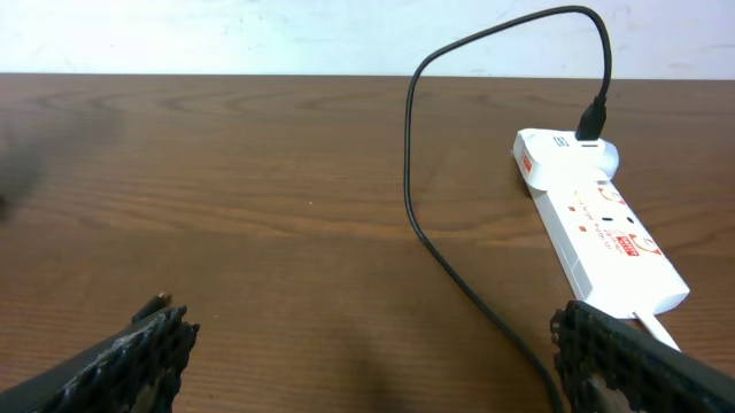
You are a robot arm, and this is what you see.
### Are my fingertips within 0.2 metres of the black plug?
no

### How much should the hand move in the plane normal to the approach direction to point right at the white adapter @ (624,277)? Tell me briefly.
Move 0.165 metres to the right and 0.068 metres down.

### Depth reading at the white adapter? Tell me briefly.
Looks like 0.235 metres.

